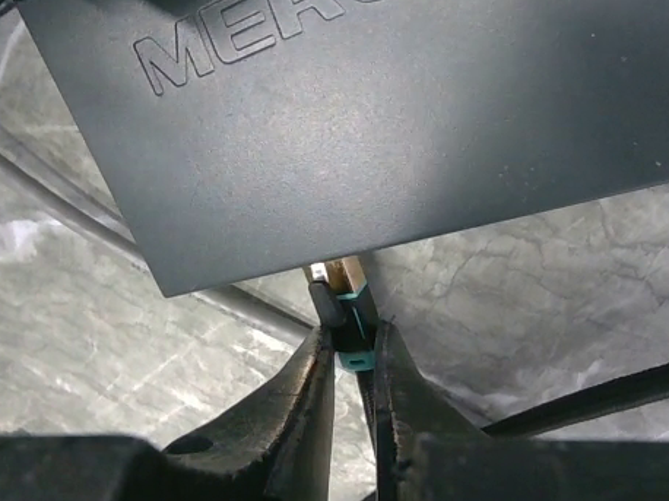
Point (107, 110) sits 5 inches from the camera.
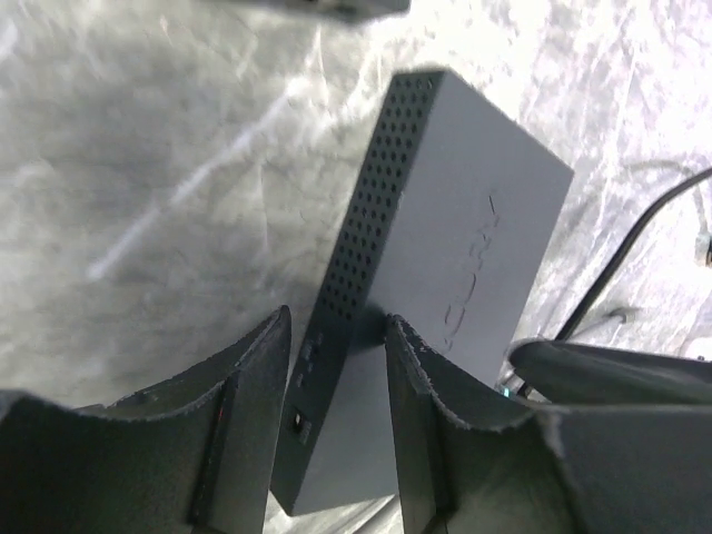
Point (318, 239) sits 6 inches from the camera.
